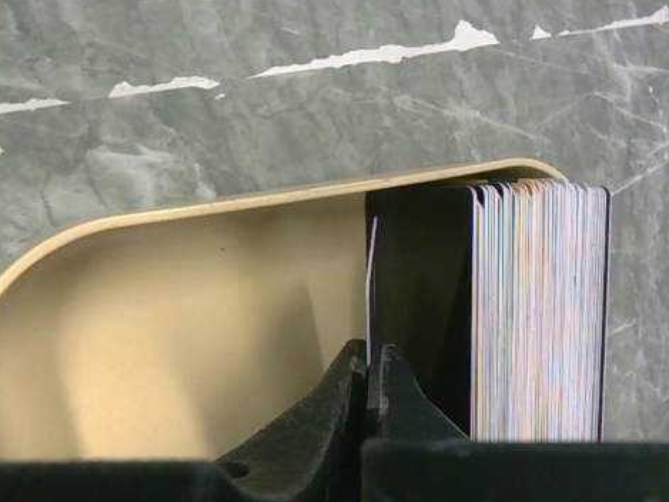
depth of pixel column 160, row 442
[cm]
18.8 centimetres
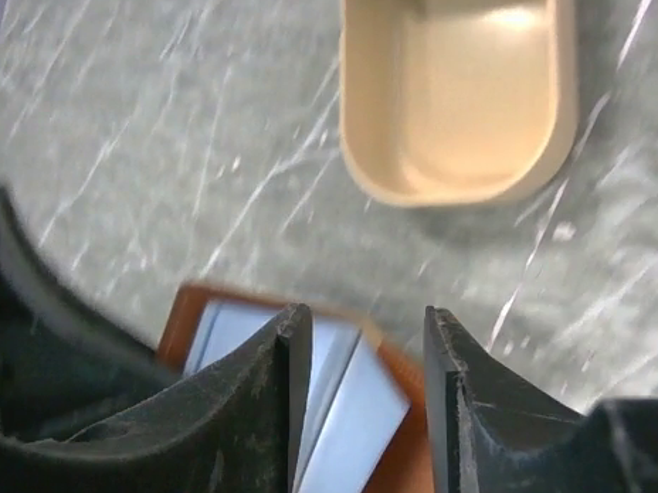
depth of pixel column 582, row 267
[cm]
26.4 centimetres
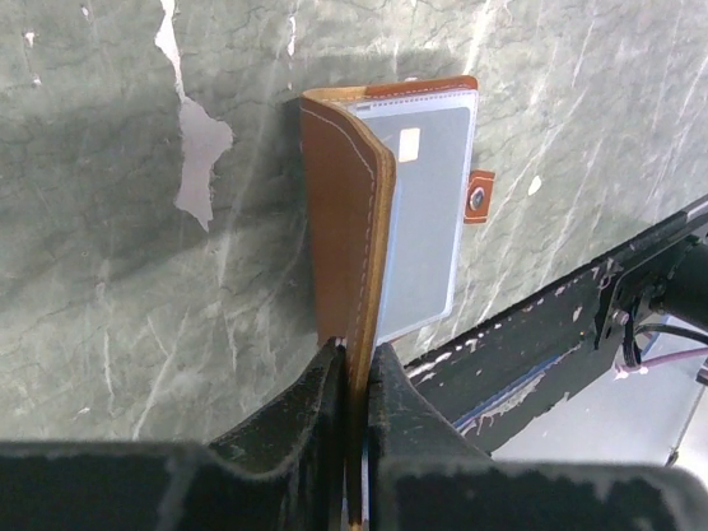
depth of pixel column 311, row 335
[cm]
22.3 centimetres
